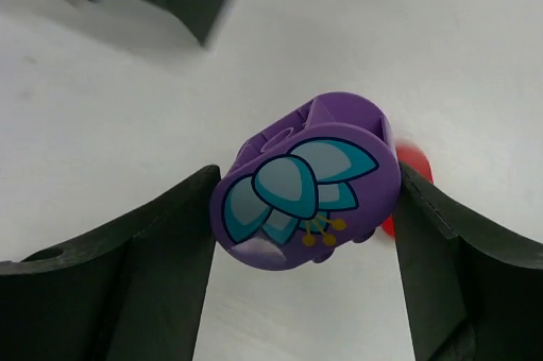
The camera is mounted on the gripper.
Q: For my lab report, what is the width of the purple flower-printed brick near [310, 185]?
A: A gripper closing on the purple flower-printed brick near [310, 185] needs an opening of about 6 cm.
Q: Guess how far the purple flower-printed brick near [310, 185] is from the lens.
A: The z-distance from the camera to the purple flower-printed brick near [310, 185] is 13 cm.
